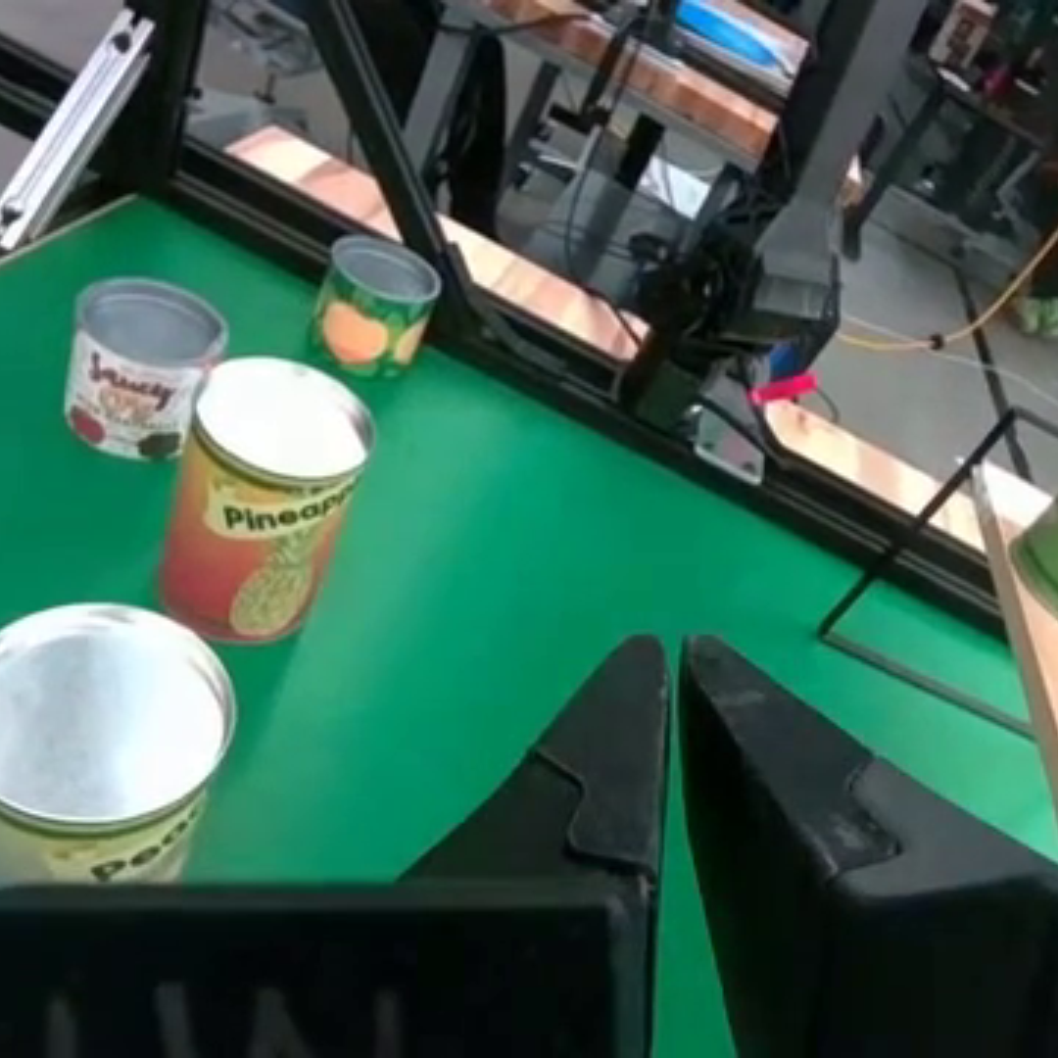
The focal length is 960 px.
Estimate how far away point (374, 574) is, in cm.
46.1
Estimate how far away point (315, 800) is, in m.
0.362
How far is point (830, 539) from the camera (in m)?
0.656
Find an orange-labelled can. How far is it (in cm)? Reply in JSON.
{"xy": [283, 436], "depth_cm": 35.3}
